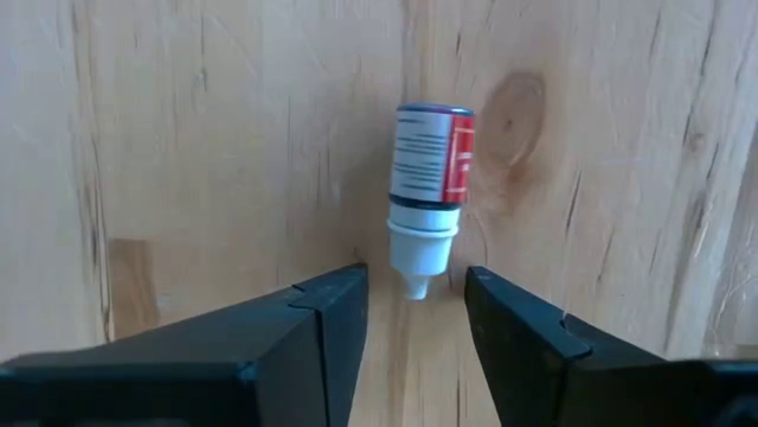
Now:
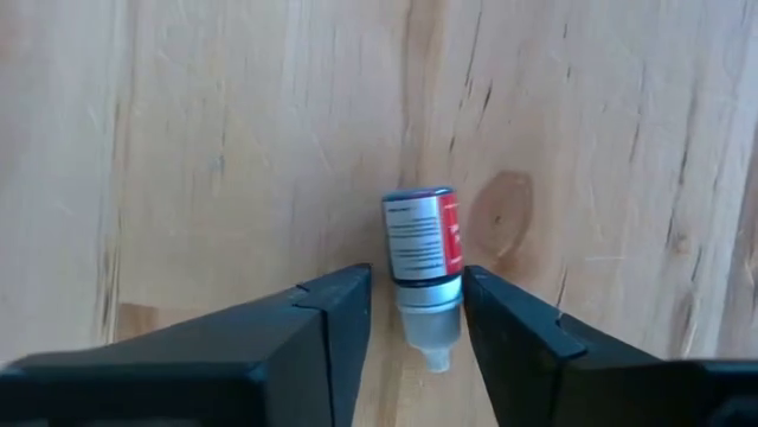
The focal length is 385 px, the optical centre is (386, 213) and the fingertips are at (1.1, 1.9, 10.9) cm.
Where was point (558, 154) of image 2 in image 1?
[573, 49]
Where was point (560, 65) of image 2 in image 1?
out of view
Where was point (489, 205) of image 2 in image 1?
[500, 110]
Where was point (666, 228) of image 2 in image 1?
[683, 126]
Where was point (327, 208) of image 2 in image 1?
[326, 118]
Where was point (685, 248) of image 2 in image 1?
[701, 146]
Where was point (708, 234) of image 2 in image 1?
[727, 129]
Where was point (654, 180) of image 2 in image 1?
[674, 74]
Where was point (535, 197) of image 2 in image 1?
[548, 98]
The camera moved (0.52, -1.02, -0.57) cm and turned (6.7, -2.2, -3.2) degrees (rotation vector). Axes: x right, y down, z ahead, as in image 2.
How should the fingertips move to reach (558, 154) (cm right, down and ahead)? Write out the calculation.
Same point in image 1: (573, 49)
Lens distortion: small
Without the rotation = (573, 49) rotated by (-6.7, 2.2, 3.2) degrees = (591, 108)
Disparity in y = 108 - 154 = -46 px
Pixels from centre = 108 - 213 = -105 px
Depth = (focal length * move down - pixels from centre * move ahead) / disparity = (385 * (-1.02) - (-105) * (-0.57)) / (-46) = (-392.7 - 59.85) / (-46) = -452.55 / (-46) = 9.8 cm
Right of the camera = (x - centre x) * depth / focal length = (558 - 386) * 9.8 / 385 = 4.4 cm
Down from the camera = (y - centre y) * depth / focal length = (154 - 213) * 9.8 / 385 = -1.5 cm
From the fingertips = (right, down, depth) - fingertips = (4.4, -1.5, 9.8) - (1.1, 1.9, 10.9) = (3.3, -3.4, -1.1) cm
If I closed now, would that point be between the fingertips? no
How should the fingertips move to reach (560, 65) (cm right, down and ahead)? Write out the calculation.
Same point in image 1: out of view, so can't triangulate
Estimated depth: about 9.2 cm
Right of the camera = (x - centre x) * depth / focal length = (560 - 386) * 9.2 / 385 = 4.2 cm
Down from the camera = (y - centre y) * depth / focal length = (65 - 213) * 9.2 / 385 = -3.5 cm
From the fingertips = (right, down, depth) - fingertips = (4.2, -3.5, 9.2) - (1.1, 1.9, 10.9) = (3.1, -5.4, -1.7) cm
If I closed now, would that point be between the fingertips? no
